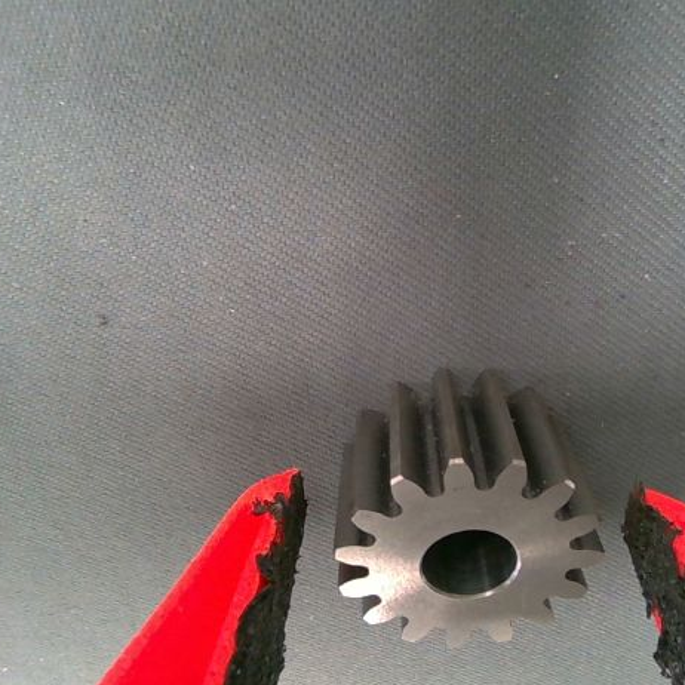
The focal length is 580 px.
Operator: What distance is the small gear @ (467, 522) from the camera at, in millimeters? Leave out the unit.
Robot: 82
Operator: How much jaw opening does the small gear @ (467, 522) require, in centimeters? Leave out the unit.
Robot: 4
